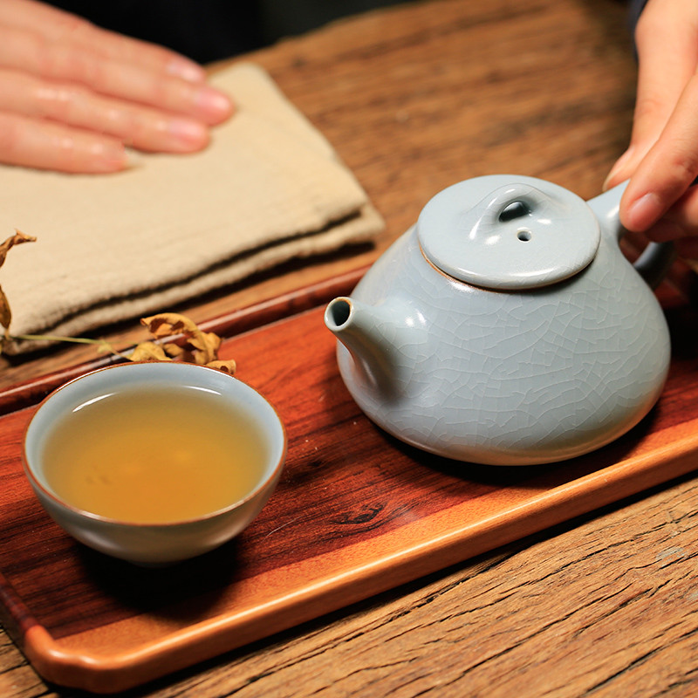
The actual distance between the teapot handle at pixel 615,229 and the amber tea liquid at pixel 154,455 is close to 0.159 m.
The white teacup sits 0.343 m from the camera.
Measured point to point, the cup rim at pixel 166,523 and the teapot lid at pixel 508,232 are 0.128 m apart.
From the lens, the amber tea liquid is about 0.344 m away.
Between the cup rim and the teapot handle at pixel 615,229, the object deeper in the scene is the teapot handle.
